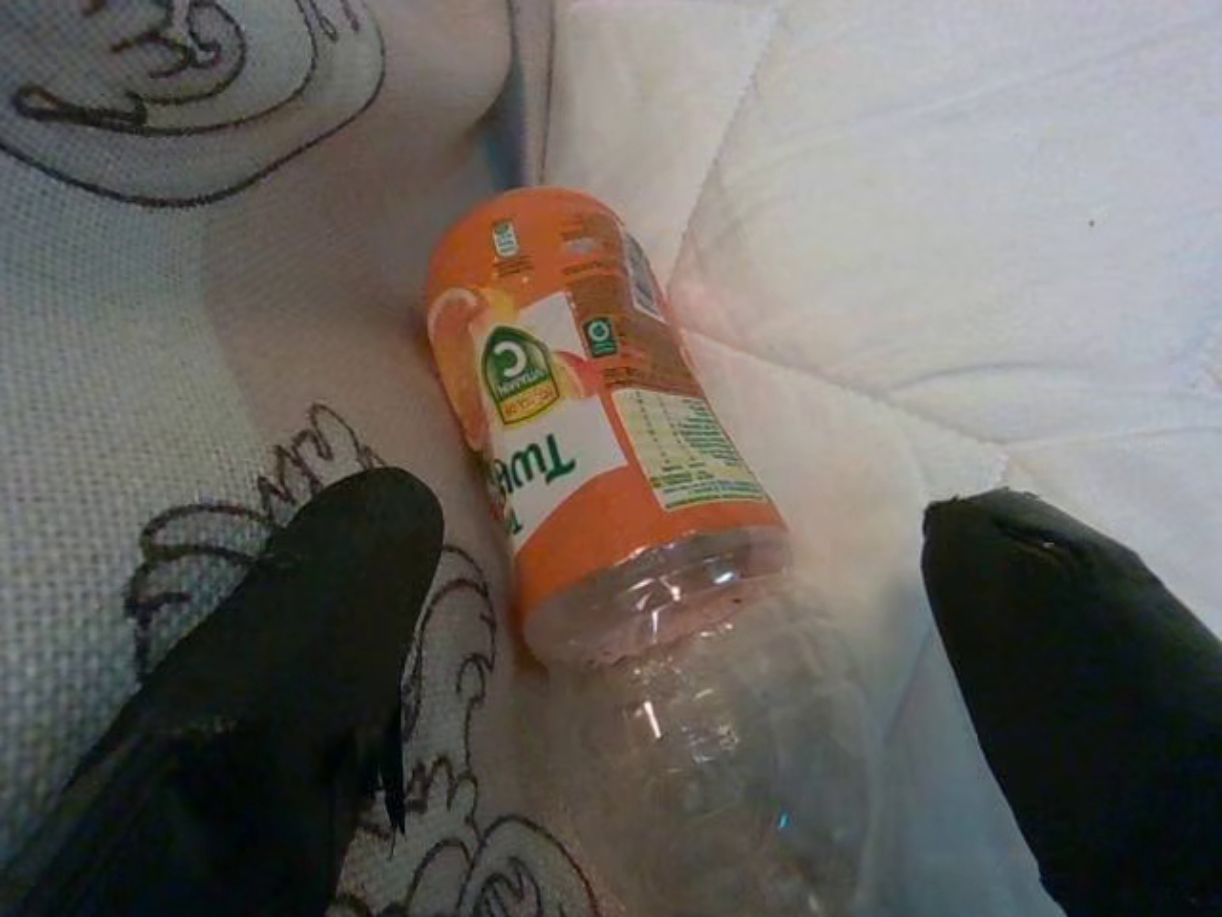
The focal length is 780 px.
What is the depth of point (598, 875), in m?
0.121
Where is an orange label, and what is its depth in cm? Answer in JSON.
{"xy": [592, 459], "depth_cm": 12.8}
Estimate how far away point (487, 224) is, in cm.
15.2
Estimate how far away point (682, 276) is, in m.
0.192
